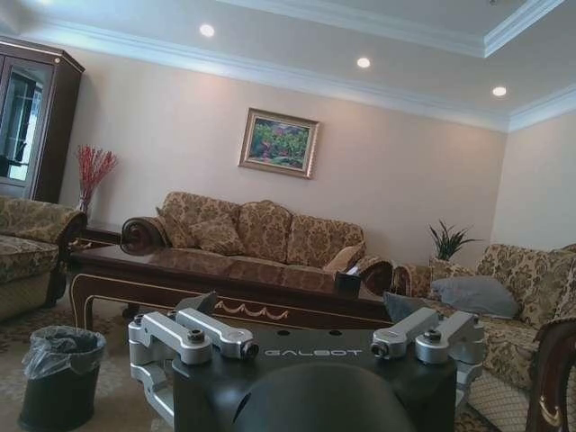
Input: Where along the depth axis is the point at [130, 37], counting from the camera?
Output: About 373 cm.
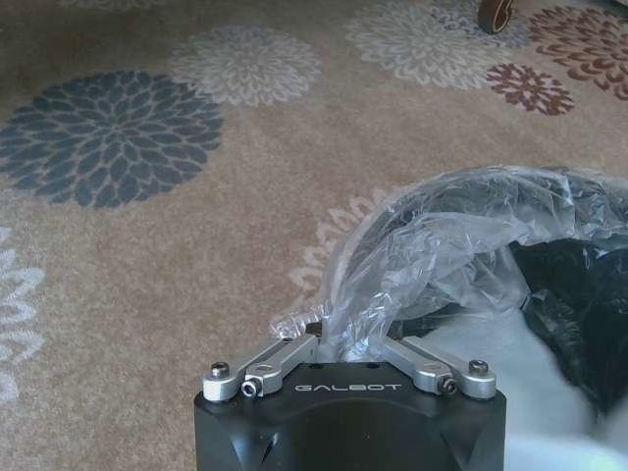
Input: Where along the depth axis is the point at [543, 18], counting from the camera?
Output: About 120 cm.
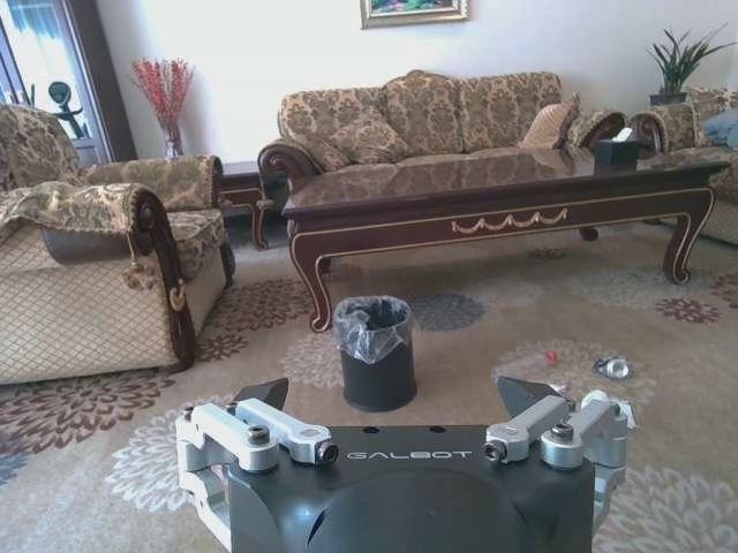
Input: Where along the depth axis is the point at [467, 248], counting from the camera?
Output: About 258 cm.
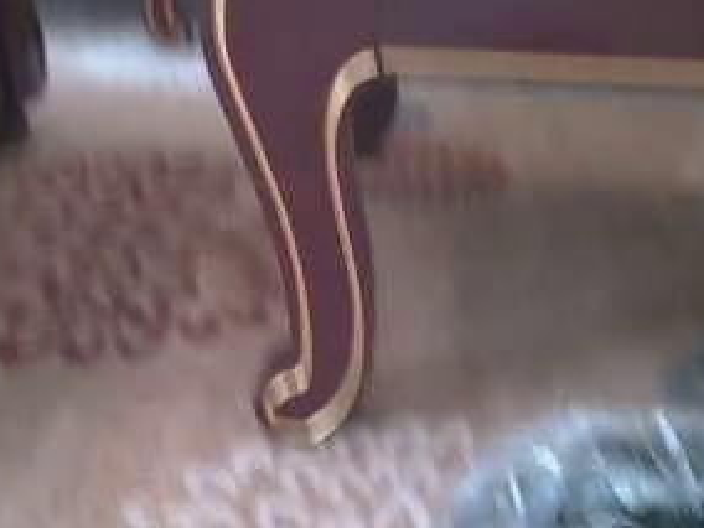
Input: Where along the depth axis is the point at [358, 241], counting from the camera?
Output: About 73 cm.
